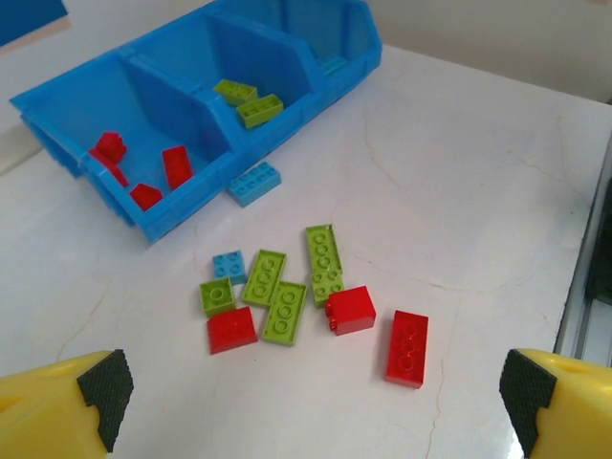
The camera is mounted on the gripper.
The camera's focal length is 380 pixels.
Between the red rectangular plastic brick near (408,334) and the blue bin, the object deeper in the scene is the blue bin.
The physical length of the red rectangular plastic brick near (408,334) comes to roughly 7cm.
The true width of the lime square brick near (217,294) is 3cm.
The vector from the red rectangular plastic brick near (408,334) to the lime square brick near (217,294) has a length of 19cm.
The 3D distance between the blue bin near (304,52) and the long lime brick near (269,265) comes to 29cm.
The width across the red rectangular plastic brick near (408,334) works out to 3cm.
